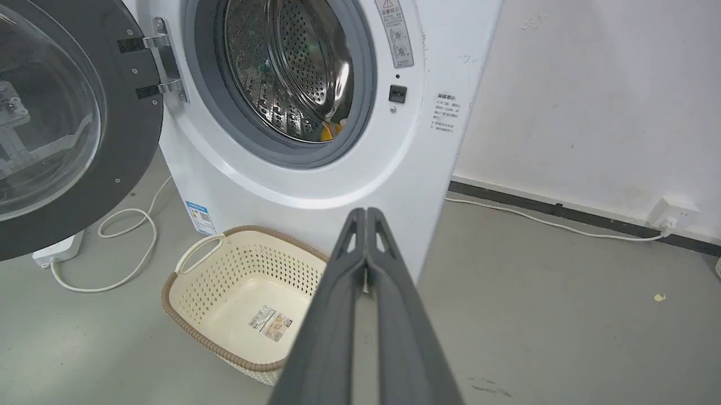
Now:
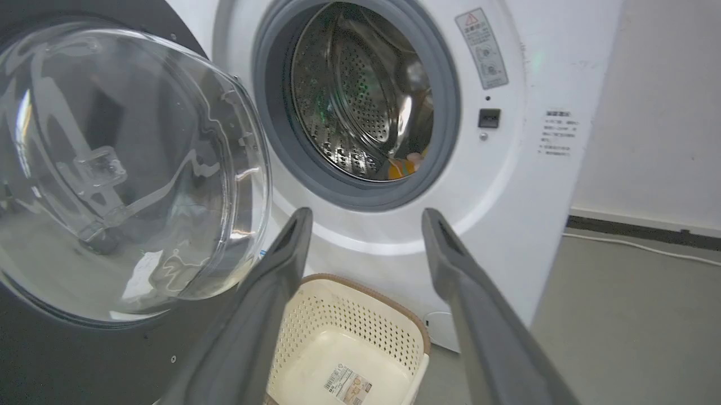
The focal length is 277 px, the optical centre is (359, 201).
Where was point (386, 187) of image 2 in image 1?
[313, 147]
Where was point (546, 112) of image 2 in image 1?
[438, 94]
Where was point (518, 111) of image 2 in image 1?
[419, 91]
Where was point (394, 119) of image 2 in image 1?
[331, 83]
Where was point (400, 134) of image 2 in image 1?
[337, 98]
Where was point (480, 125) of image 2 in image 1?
[390, 99]
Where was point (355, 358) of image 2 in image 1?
[279, 301]
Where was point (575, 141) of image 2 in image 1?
[457, 121]
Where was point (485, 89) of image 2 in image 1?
[396, 67]
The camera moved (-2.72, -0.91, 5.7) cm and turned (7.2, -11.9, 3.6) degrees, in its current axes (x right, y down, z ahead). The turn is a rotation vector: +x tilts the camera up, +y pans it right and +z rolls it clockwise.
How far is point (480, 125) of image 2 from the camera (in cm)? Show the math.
In image 1: (390, 99)
Lens distortion: small
Corrected for the turn = (390, 99) rotated by (-7.2, 11.9, -3.6) degrees = (443, 130)
Disparity in x = 443 - 480 = -37 px
Pixels from centre = 443 - 359 = 84 px
Depth = (focal length * move right - pixels from centre * move ahead) / disparity = (277 * (-2.72) - 84 * 5.7) / (-37) = (-753.44 - 478.8) / (-37) = -1232.24 / (-37) = 33.3 cm
